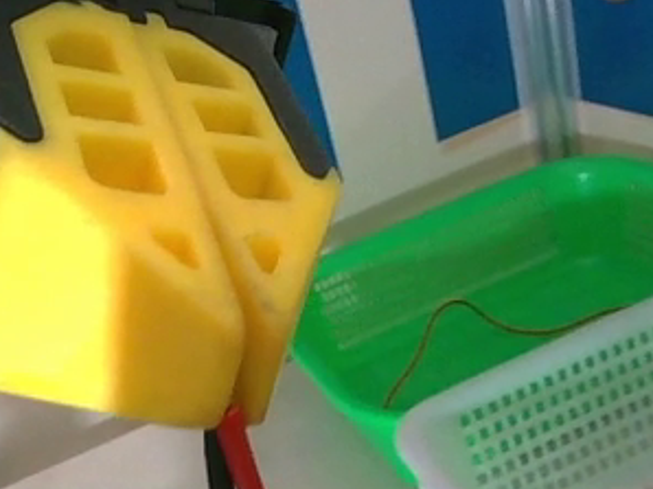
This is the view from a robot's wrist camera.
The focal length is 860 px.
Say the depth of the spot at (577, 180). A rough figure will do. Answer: I'd estimate 0.84 m.
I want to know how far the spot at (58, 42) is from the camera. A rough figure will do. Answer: Roughly 0.12 m.
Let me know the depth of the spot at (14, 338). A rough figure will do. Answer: The camera is 0.10 m from the spot at (14, 338).
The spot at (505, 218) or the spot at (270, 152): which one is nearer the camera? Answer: That would be the spot at (270, 152).
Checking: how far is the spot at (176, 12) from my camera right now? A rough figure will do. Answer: Somewhere near 0.14 m.
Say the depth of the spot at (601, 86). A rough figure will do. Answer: It's 0.87 m away.
